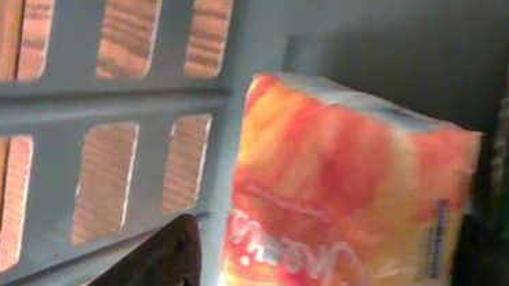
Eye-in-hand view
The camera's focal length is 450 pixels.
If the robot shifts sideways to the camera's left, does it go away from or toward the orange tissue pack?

away from

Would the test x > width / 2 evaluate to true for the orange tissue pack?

yes

